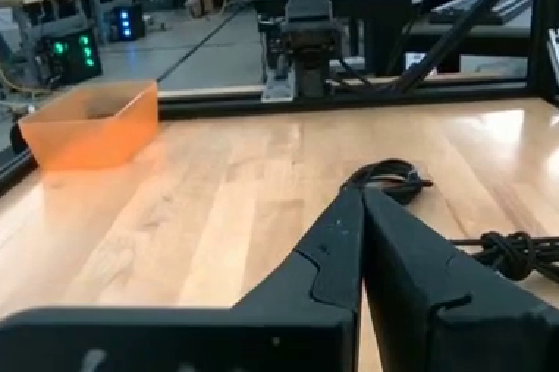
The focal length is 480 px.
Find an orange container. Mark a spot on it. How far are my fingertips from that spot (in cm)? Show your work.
Where the fingertips would meet: pixel (358, 219), depth ≈ 11.0 cm
Orange container: pixel (87, 132), depth ≈ 57.0 cm
Forward = object depth - fingertip depth = 57.0 - 11.0 = 46.0 cm
Right of the fingertips ≈ -28.4 cm
Down from the fingertips ≈ -2.3 cm
Straight-line distance = √(forward² + right² + down²) = √(46.0² + (-28.4)² + (-2.3)²) = 54.1 cm
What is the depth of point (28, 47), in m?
4.31
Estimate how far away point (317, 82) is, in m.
0.76
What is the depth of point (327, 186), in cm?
51.2
